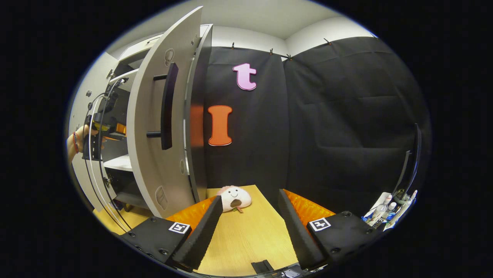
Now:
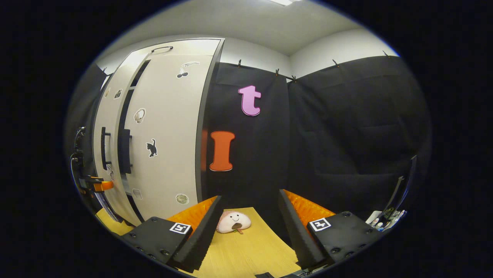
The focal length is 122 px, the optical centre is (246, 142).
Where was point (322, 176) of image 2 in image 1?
[324, 149]
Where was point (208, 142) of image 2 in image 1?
[205, 117]
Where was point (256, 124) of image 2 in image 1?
[253, 97]
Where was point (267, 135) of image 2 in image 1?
[265, 109]
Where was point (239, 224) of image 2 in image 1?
[238, 201]
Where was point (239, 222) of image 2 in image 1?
[238, 199]
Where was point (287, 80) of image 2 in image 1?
[282, 58]
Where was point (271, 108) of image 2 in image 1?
[267, 83]
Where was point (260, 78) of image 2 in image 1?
[255, 57]
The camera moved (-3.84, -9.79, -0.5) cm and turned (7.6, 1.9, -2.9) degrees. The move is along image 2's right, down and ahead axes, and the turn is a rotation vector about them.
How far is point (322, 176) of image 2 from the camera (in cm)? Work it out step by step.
Match in image 1: (324, 149)
Lens distortion: too large to triangulate
Estimated depth: about 71.1 cm
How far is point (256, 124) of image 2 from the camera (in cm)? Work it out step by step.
Match in image 1: (253, 97)
Lens distortion: too large to triangulate
Estimated depth: about 92.4 cm
